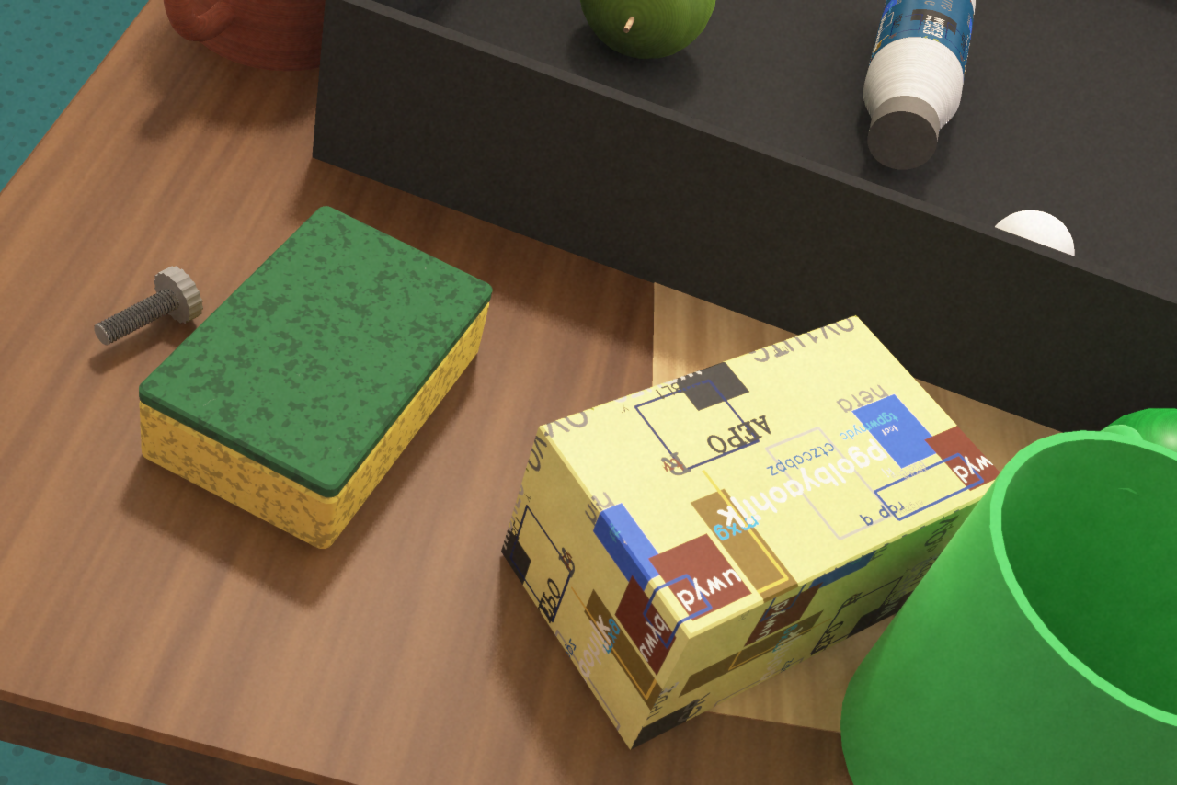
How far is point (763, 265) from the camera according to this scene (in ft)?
1.655

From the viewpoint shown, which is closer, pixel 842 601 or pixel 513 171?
pixel 842 601

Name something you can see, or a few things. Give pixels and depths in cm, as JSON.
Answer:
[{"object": "bottle", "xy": [916, 77], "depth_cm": 59.0}, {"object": "bolt", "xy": [165, 301], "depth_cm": 44.7}]

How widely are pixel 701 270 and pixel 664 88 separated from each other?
133 millimetres

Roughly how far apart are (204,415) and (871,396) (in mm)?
203

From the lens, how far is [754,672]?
1.313 ft

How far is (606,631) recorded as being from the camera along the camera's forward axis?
0.379 m

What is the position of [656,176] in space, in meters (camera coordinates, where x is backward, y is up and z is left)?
(-0.490, 0.080, -0.025)

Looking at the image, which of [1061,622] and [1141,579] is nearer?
[1141,579]

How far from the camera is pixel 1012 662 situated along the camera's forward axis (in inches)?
12.79

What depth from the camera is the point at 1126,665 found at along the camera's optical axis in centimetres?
40.9

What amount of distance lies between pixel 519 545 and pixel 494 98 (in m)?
0.173

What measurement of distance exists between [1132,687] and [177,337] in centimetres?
32.9

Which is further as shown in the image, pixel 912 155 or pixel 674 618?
pixel 912 155

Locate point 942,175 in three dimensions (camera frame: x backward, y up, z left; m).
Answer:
(-0.613, 0.100, -0.163)

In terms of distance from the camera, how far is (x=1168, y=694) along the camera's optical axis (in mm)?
394

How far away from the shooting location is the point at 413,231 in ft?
1.690

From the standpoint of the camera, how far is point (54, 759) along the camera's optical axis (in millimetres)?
1075
